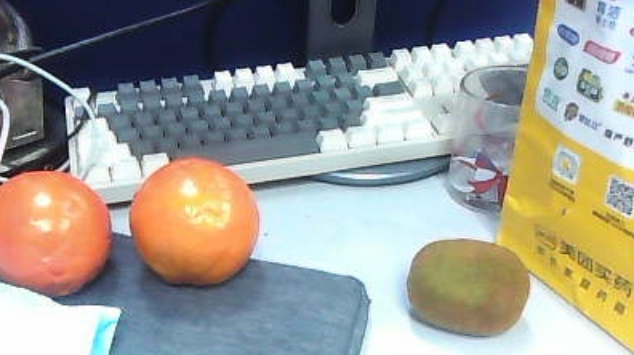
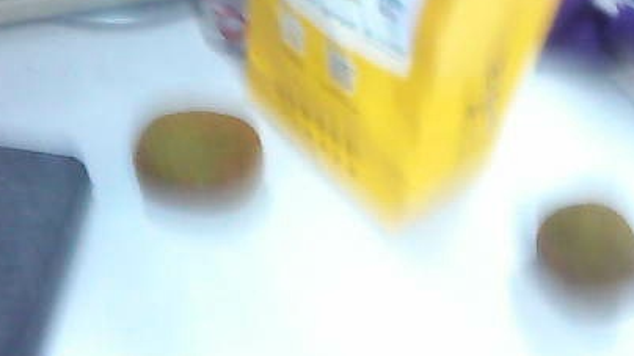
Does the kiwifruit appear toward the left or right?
Right.
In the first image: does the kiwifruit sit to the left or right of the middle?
Right.
